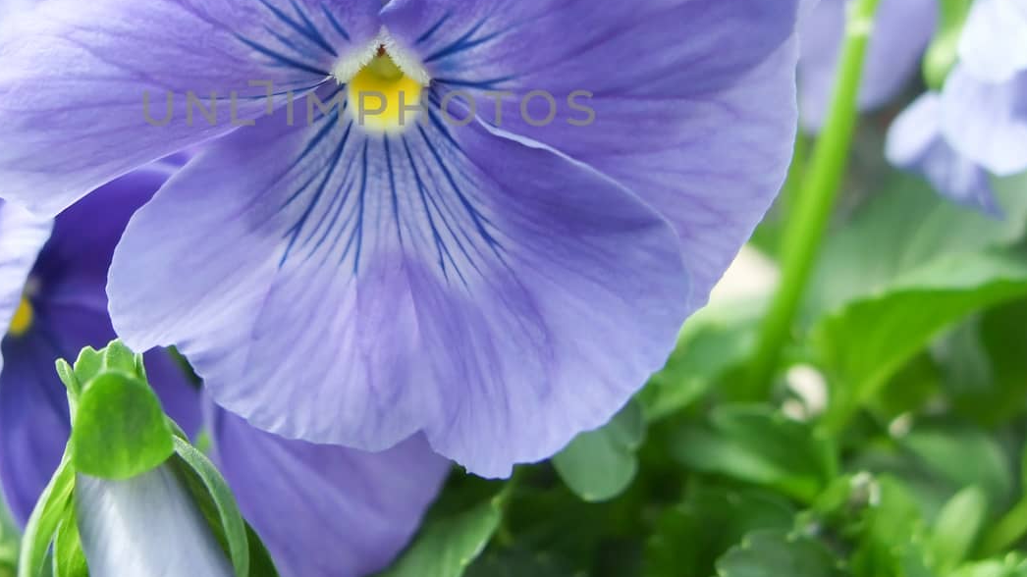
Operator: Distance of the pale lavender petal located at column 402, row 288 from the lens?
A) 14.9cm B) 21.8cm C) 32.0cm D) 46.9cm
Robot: A) 14.9cm
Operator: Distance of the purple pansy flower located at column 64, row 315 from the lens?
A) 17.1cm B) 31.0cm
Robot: A) 17.1cm
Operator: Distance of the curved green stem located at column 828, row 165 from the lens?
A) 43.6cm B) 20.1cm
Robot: B) 20.1cm
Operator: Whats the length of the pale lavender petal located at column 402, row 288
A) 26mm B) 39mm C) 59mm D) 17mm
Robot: B) 39mm
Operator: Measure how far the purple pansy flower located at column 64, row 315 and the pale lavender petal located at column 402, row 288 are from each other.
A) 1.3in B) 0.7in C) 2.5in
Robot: A) 1.3in
